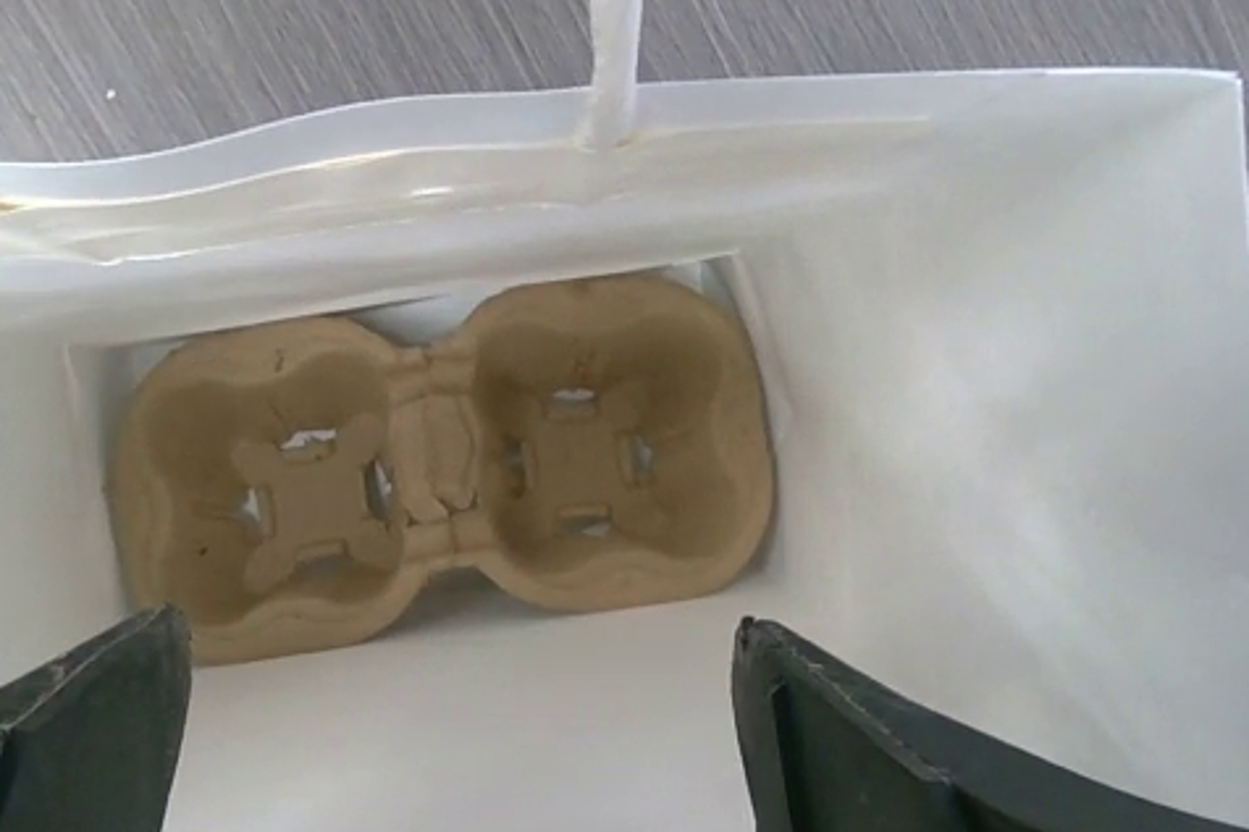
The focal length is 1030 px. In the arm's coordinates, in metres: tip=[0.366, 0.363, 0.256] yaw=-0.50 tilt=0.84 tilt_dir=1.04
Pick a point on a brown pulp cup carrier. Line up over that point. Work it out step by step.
Brown pulp cup carrier: at (573, 447)
Going straight down, the gripper lands at: (443, 549)
Gap right in the picture ≈ 0.048 m
Gap up in the picture ≈ 0.034 m
Picture right, in the arm's axes = (cos(yaw), sin(yaw)) = (cos(-0.50), sin(-0.50)) = (0.878, -0.479)
Picture up, in the arm's axes = (-sin(yaw), cos(yaw)) = (0.479, 0.878)
Move = gap right * picture right + gap up * picture up = 0.048 * (0.878, -0.479) + 0.034 * (0.479, 0.878) = (0.058, 0.007) m
Target = tip + move = (0.366, 0.363) + (0.058, 0.007) = (0.424, 0.370) m
Distance to move = sqrt(0.058^2 + 0.007^2) = 0.058 m
Lined up before the move (within 0.02 m)? 0.058 >= 0.02, so no
